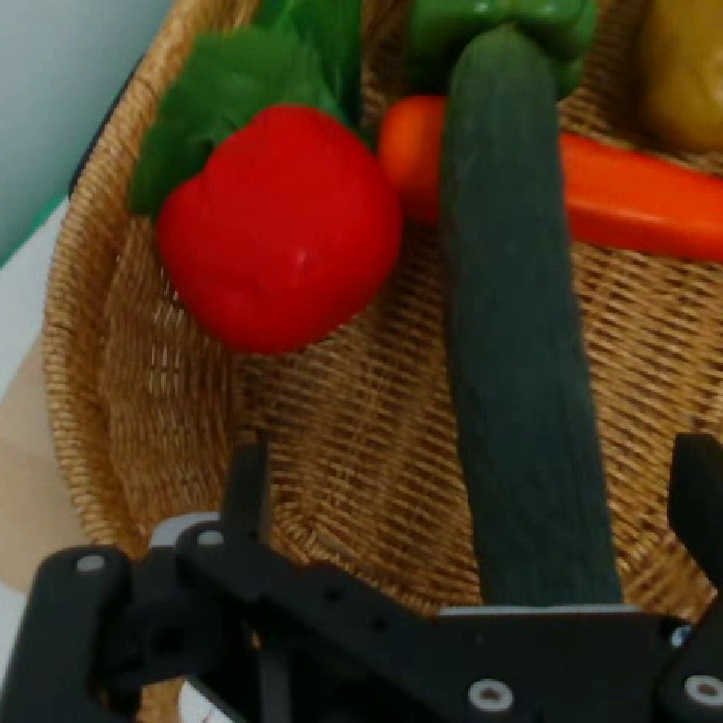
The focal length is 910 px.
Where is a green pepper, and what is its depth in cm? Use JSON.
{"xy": [443, 26], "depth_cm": 30.9}
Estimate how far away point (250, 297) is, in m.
0.280
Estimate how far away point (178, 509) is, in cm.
29.8
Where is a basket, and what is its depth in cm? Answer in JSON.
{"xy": [695, 342], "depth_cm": 32.8}
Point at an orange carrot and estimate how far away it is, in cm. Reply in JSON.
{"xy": [637, 202], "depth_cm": 31.4}
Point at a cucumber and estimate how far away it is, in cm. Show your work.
Location: (530, 455)
Edges: (447, 328), (577, 311)
Size in the image = √((577 − 447)² + (328 − 311)²) = 131 px
Physical size ≈ 3.6 cm
Depth = focal length × physical size / size in the image = 910 × 3.6 / 131 = 25.0 cm
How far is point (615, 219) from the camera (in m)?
0.317
